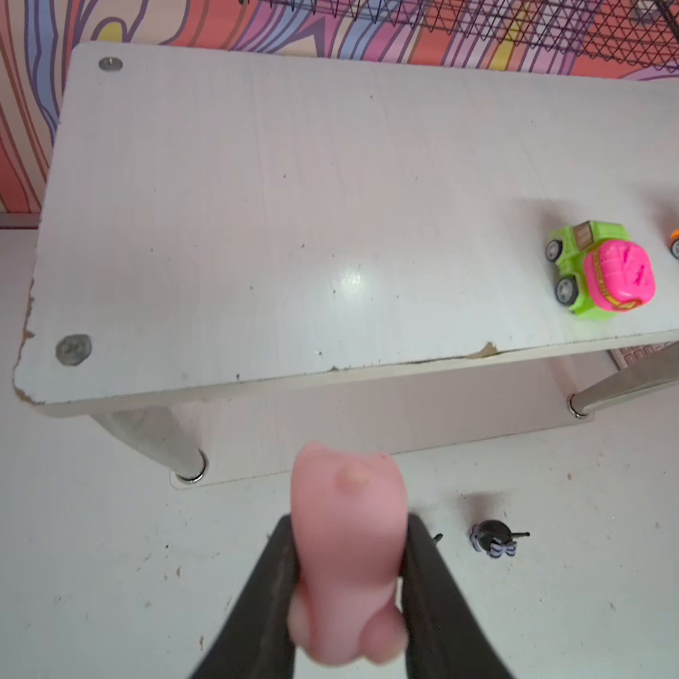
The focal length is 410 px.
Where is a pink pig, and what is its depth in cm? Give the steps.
Position in the image: (347, 491)
Endpoints: (297, 553), (403, 553)
Size in the image = 403 − 297 = 106 px
Actual size ≈ 2.1 cm
Distance = focal length × actual size / size in the image = 410 × 2.1 / 106 = 8.1 cm
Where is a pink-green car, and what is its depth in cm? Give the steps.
Position in the image: (605, 285)
Endpoints: (588, 221), (612, 316)
Size in the image = √((612 − 588)² + (316 − 221)²) = 98 px
Actual size ≈ 4.4 cm
Distance = focal length × actual size / size in the image = 410 × 4.4 / 98 = 18.4 cm
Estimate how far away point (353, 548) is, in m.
0.080
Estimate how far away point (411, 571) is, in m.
0.078
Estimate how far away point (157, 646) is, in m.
0.386
